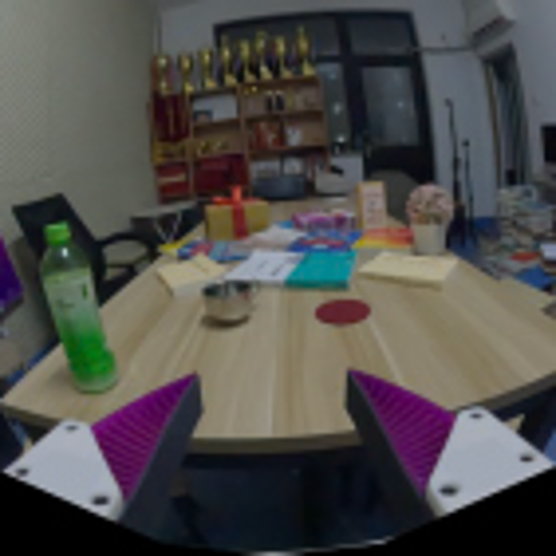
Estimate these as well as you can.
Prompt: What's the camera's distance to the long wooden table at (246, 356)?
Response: About 0.476 m from the camera.

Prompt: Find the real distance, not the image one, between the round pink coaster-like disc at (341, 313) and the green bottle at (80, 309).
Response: My estimate is 0.397 m.

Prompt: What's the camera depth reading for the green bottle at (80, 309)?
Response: Around 0.369 m.

